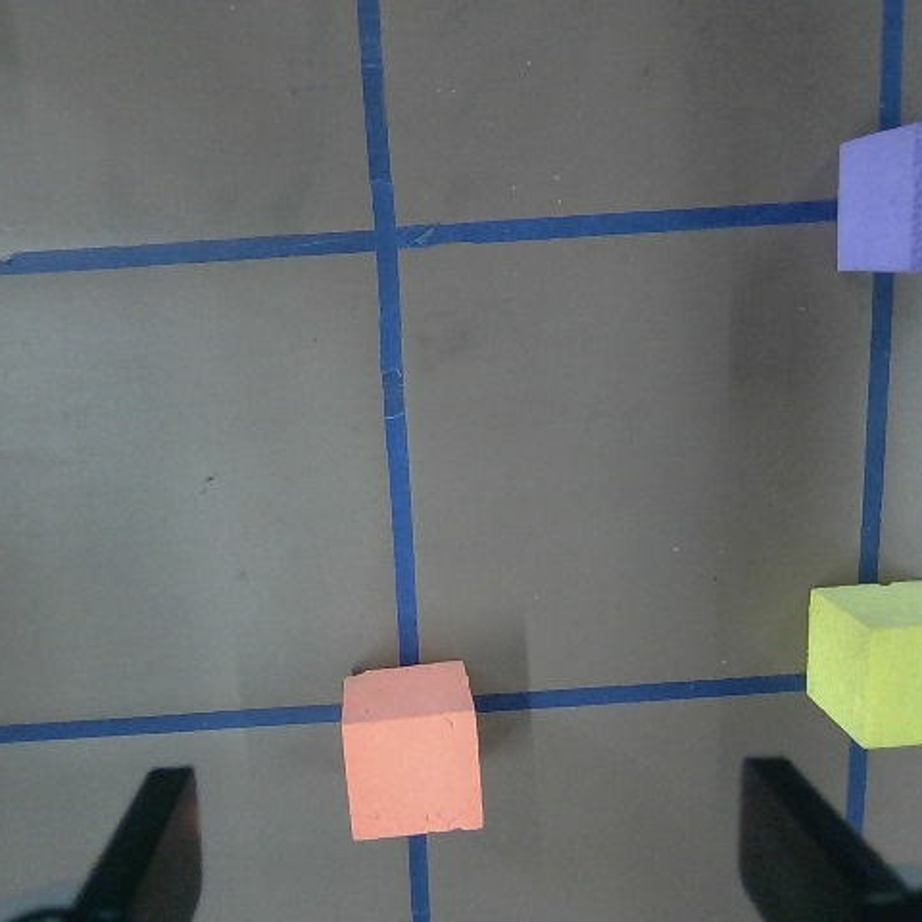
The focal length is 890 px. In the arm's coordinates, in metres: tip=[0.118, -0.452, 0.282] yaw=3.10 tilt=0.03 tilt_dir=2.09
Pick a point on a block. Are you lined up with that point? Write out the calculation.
Block: at (903, 654)
Spot straight below the gripper: (414, 500)
Error right in the picture ~ 0.217 m
Error up in the picture ~ -0.066 m
Picture right, in the arm's axes = (cos(yaw), sin(yaw)) = (cos(3.10), sin(3.10)) = (-0.999, 0.042)
Picture up, in the arm's axes = (-sin(yaw), cos(yaw)) = (-0.042, -0.999)
Move = error right * picture right + error up * picture up = 0.217 * (-0.999, 0.042) + (-0.066) * (-0.042, -0.999) = (-0.214, 0.075) m
Goal = tip + move = (0.118, -0.452) + (-0.214, 0.075) = (-0.096, -0.377) m
Length of the move = sqrt((-0.214)**2 + 0.075**2) = 0.227 m
Lined up (within 0.02 m)? 0.227 >= 0.02, so no
